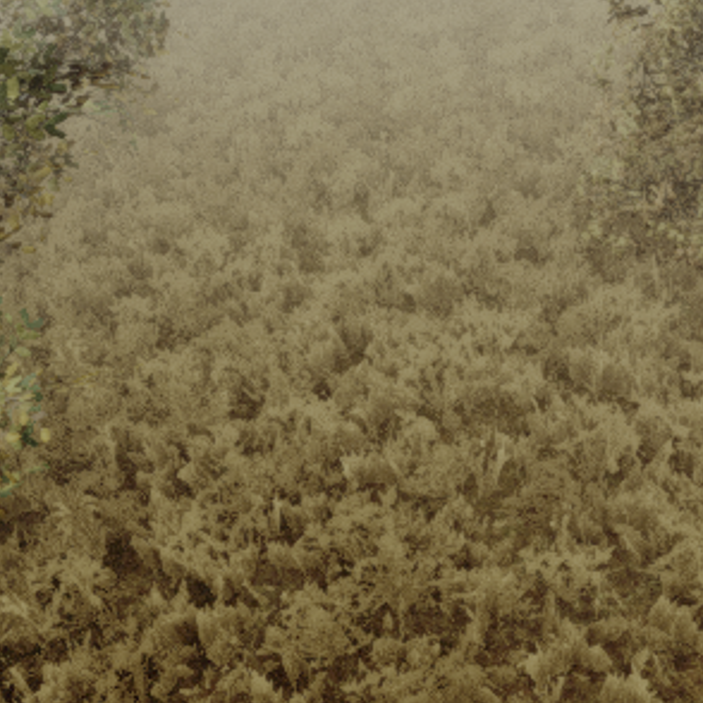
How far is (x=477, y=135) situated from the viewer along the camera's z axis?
909 centimetres

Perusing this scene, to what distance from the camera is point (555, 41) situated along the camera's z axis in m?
10.9

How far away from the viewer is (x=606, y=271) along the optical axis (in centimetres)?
739

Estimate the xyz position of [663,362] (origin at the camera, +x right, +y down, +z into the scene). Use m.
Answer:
(2.31, 0.04, 6.16)

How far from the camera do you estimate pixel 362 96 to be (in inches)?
388

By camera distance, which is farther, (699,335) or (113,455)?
(699,335)

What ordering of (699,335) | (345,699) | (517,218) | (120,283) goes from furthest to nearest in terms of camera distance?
(120,283) > (517,218) > (699,335) > (345,699)

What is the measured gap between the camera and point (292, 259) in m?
8.19

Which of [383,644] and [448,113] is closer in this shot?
[383,644]

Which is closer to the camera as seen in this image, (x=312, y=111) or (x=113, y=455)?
(x=113, y=455)

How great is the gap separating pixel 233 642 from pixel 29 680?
1.47 metres

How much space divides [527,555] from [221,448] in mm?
2460

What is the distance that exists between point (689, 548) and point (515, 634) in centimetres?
118

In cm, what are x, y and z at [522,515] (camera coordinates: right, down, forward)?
(116, 112, 574)

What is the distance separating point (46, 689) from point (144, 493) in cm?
170

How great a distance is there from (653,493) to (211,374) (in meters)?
3.47

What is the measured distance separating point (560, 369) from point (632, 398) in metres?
0.90

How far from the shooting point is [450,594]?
5.22 meters

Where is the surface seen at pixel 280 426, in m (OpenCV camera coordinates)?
(-0.60, 0.58, 6.24)

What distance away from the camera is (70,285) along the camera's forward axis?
7.96 metres

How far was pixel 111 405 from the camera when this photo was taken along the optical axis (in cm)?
645

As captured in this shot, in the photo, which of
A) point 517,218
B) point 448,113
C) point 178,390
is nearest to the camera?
point 178,390

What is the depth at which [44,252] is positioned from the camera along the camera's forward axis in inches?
326
